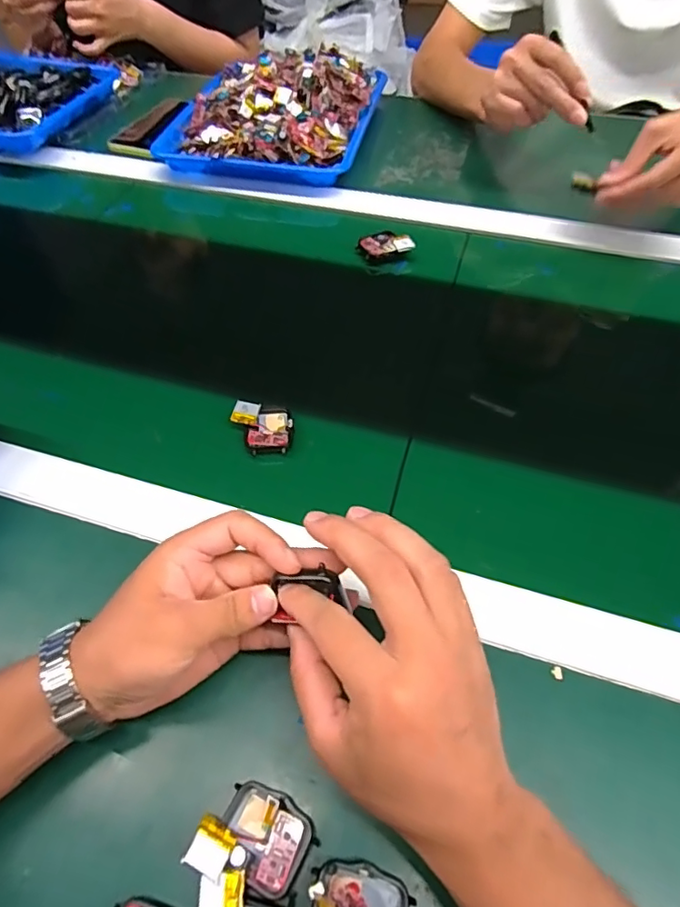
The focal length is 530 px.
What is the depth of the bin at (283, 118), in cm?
70.4
